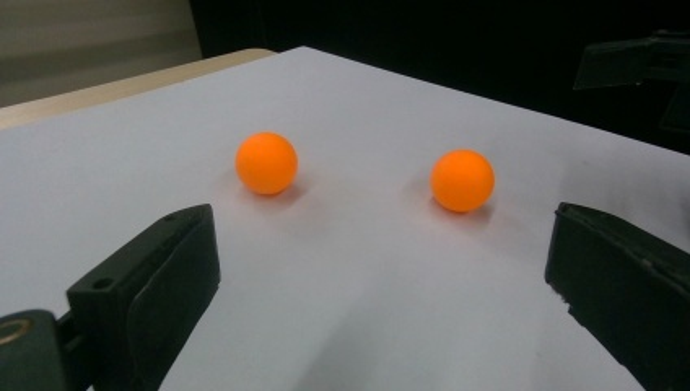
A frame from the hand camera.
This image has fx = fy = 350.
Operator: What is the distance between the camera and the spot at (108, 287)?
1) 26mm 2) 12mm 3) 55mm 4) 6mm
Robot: 3)
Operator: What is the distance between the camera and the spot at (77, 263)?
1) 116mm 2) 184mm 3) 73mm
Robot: 2)
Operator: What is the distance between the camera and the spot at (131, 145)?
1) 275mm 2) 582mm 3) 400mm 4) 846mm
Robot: 1)
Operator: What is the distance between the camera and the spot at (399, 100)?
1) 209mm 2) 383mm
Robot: 2)
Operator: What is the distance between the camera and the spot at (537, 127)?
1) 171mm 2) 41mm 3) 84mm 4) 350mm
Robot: 4)
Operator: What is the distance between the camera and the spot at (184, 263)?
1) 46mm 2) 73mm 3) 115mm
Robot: 2)
